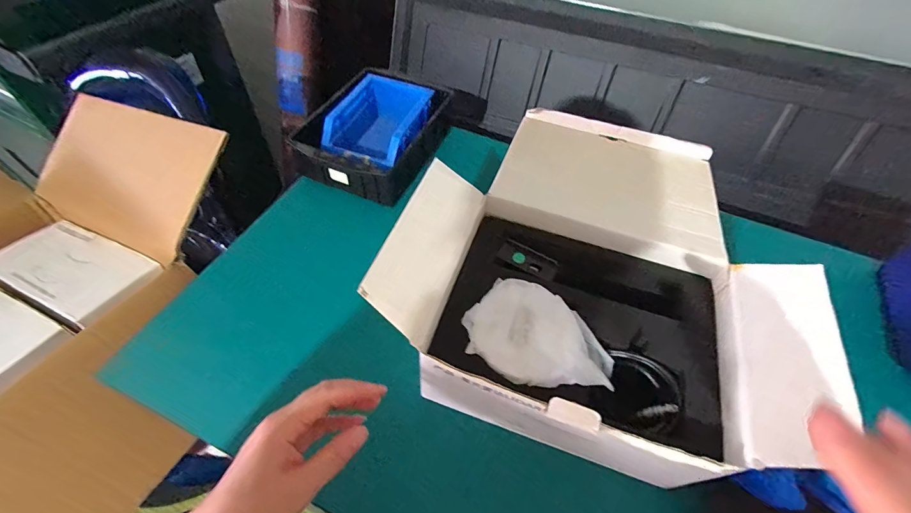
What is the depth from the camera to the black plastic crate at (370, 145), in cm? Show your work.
Opposite edges: (297, 170), (452, 90)
Actual size parallel to the image plane ≈ 30.2 cm
Size in the image = √((452 − 297)² + (170 − 90)²) = 174 px
Focal length ≈ 390 px
Depth = focal length × actual size ÷ size in the image = 390 × 30.2 ÷ 174 = 67.7 cm
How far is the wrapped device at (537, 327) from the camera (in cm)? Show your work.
Opposite edges: (477, 302), (613, 390)
Actual size parallel to the image plane ≈ 15.2 cm
Size in the image = √((613 − 477)² + (390 − 302)²) = 162 px
Depth = focal length × actual size ÷ size in the image = 390 × 15.2 ÷ 162 = 36.6 cm
